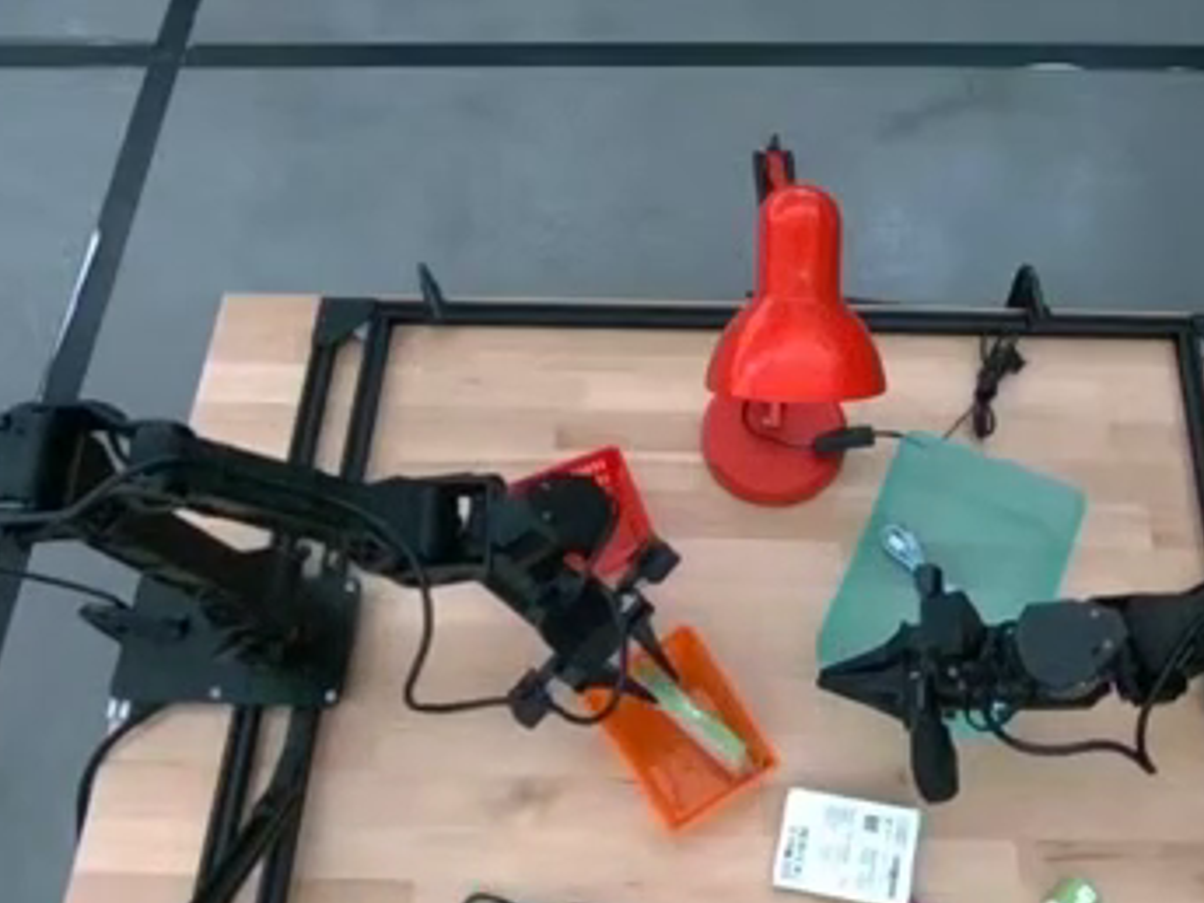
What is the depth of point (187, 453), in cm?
70.9
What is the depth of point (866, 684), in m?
0.863
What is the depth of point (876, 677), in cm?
86.4
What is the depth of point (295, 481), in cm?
75.7
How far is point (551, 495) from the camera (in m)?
0.802
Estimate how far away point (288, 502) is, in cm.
74.8
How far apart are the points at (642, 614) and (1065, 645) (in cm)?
33.6
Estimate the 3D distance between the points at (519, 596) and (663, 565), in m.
0.114
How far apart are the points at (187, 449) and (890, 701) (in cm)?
53.1
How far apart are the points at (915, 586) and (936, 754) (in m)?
0.149
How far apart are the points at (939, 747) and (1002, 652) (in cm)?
9.2
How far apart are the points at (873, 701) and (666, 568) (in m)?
0.194
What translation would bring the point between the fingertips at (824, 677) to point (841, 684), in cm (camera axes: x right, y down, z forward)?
1.3, 0.4, -1.3
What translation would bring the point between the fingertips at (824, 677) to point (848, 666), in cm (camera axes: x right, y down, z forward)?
1.9, -1.0, -0.8
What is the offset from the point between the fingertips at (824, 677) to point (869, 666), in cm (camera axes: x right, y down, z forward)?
3.5, -1.0, -1.1
